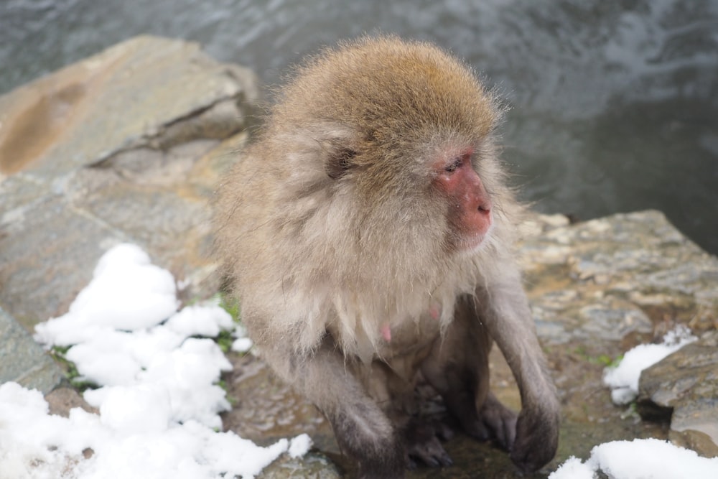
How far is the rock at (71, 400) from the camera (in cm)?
294.1
